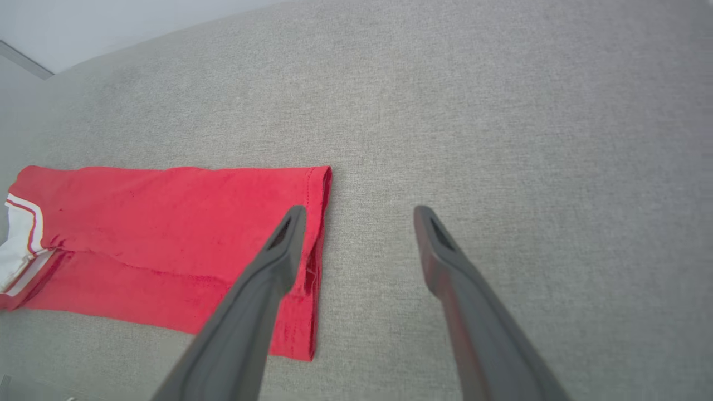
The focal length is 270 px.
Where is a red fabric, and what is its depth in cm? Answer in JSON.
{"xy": [157, 234], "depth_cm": 25.2}
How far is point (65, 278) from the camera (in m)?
0.272
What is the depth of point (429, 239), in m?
0.088
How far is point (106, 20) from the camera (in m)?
0.586
